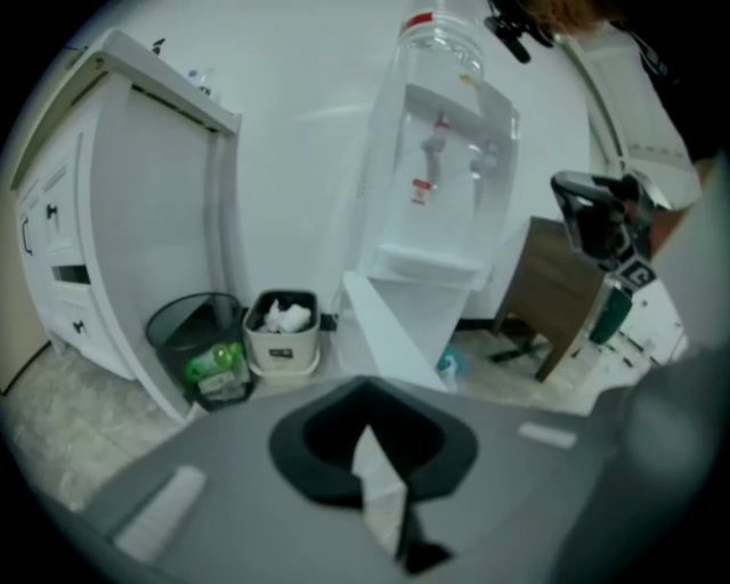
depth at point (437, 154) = 26 cm
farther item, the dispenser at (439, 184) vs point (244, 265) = point (244, 265)
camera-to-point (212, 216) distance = 43 cm
